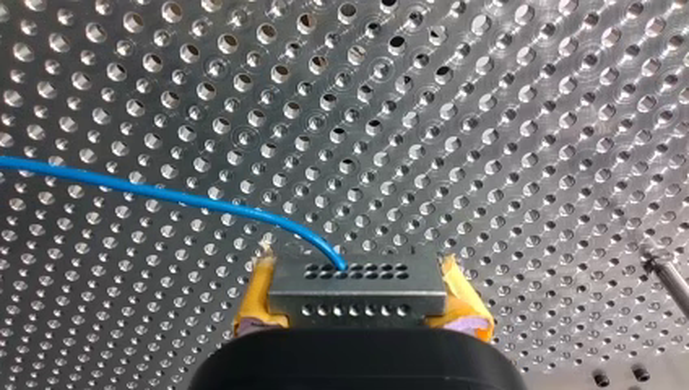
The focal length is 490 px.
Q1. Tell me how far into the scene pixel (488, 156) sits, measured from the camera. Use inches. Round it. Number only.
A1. 11

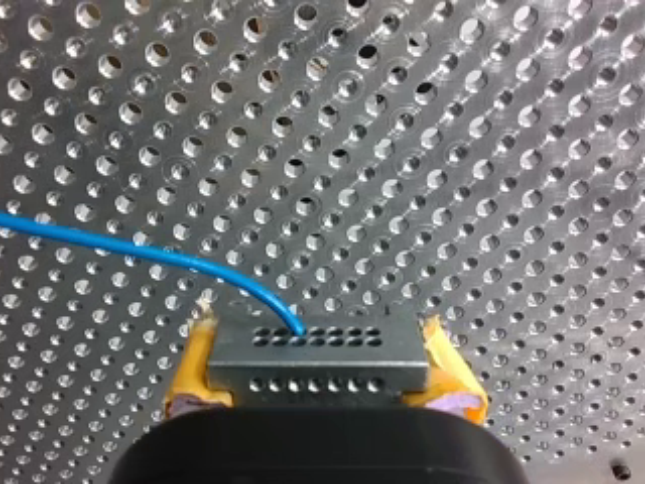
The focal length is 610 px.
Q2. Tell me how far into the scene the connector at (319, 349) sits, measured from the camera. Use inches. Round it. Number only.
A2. 5

